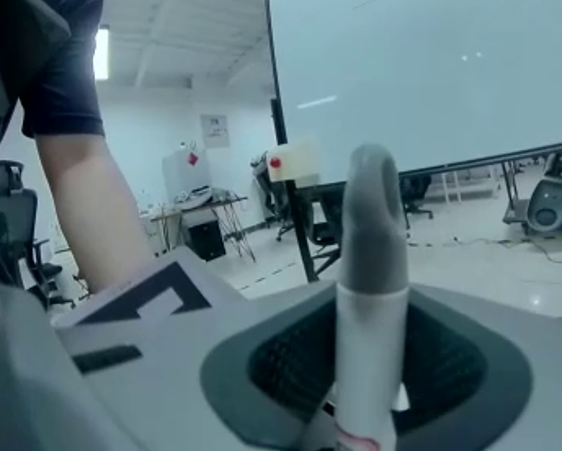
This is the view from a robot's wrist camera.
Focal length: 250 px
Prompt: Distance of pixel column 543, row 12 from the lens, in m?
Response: Around 0.165 m.

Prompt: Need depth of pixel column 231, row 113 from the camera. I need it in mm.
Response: Around 4273 mm.

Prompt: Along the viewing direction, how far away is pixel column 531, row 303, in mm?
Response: Around 823 mm.

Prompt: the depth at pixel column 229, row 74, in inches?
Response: Around 155.7 in.

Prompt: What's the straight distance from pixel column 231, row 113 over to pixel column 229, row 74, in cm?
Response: Around 69.7 cm.

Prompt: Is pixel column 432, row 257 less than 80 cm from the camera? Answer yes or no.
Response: No.

